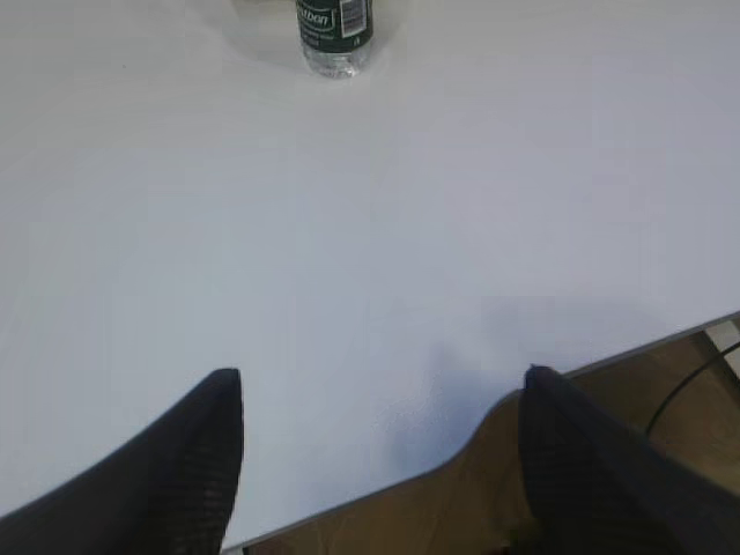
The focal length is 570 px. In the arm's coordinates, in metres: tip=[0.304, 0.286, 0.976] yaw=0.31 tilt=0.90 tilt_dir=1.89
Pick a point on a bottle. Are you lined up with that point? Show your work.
Bottle: at (335, 28)
Where the gripper would land if lowered straight down: (375, 524)
Gap right in the picture ≈ -0.033 m
Gap up in the picture ≈ 0.331 m
Picture right, in the arm's axes = (cos(yaw), sin(yaw)) = (cos(0.31), sin(0.31)) = (0.952, 0.305)
Picture up, in the arm's axes = (-sin(yaw), cos(yaw)) = (-0.305, 0.952)
Move = gap right · picture right + gap up · picture up = -0.033 · (0.952, 0.305) + 0.331 · (-0.305, 0.952) = (-0.132, 0.305) m
Target = tip + move = (0.304, 0.286) + (-0.132, 0.305) = (0.172, 0.591) m
Distance to move = √((-0.132)² + 0.305²) = 0.332 m
Lined up (within 0.02 m)? 0.332 ≥ 0.02, so no
